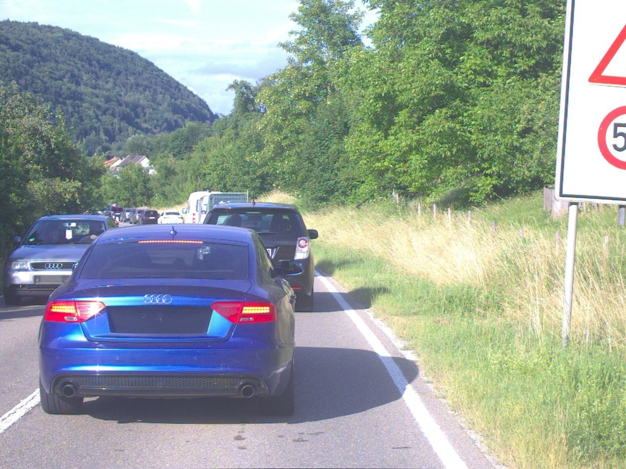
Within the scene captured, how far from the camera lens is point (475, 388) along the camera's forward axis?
10.4 meters

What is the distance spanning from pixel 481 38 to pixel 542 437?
42.0 metres

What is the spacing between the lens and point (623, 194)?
1187 centimetres

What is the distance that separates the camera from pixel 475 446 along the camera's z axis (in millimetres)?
8680

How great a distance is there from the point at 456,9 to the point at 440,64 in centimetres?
254

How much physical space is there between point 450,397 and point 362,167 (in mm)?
52192

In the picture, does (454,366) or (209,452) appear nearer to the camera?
(209,452)

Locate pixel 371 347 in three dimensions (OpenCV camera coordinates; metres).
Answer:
(0.66, 1.25, 14.96)

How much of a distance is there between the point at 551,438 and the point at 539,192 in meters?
43.5

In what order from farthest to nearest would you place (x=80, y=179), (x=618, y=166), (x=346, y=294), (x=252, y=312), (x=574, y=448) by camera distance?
(x=80, y=179) > (x=346, y=294) > (x=618, y=166) > (x=252, y=312) > (x=574, y=448)

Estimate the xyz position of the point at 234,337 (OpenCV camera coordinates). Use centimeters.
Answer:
(-51, 67, 880)

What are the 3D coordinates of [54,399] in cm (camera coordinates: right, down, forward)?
(-178, 113, 925)

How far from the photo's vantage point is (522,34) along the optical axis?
156ft

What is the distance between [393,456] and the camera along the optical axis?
27.9ft

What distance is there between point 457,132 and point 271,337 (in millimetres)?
38929

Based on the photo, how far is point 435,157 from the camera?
46.9 m

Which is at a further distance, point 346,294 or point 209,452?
point 346,294

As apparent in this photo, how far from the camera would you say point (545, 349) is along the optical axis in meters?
12.1

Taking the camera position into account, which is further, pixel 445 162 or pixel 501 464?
pixel 445 162

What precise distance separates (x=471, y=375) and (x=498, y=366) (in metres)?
0.27

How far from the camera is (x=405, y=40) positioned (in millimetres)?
48916

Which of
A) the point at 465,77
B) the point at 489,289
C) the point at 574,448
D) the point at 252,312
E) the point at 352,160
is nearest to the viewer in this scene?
the point at 574,448

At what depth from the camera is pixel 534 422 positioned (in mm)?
9011
